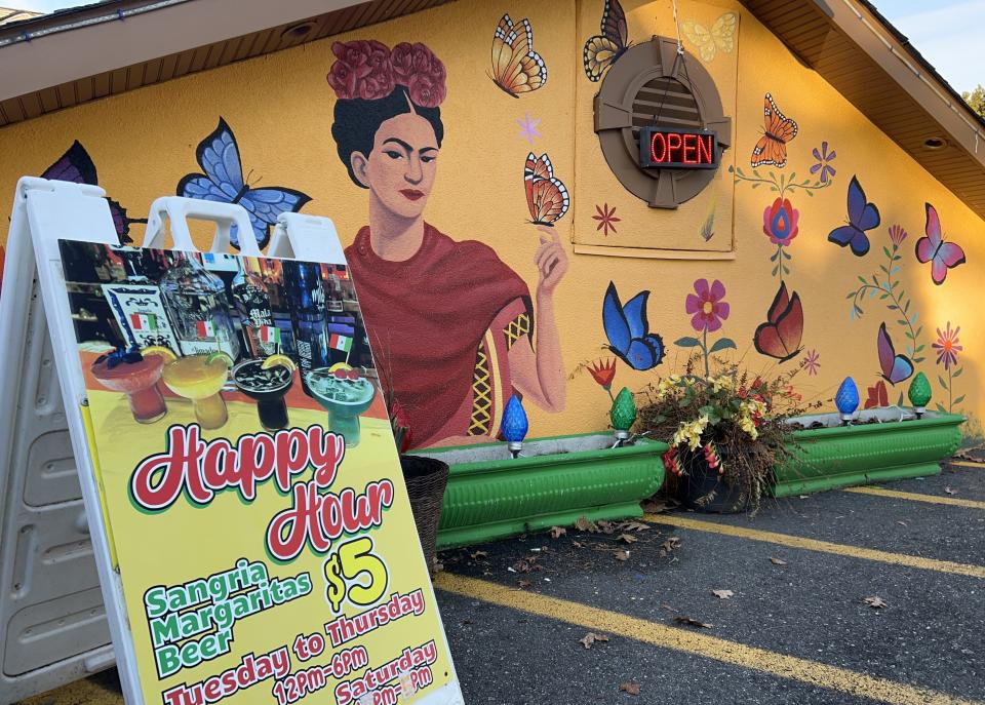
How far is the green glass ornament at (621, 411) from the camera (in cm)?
528.1
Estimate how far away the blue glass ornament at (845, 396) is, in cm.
624.6
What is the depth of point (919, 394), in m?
6.68
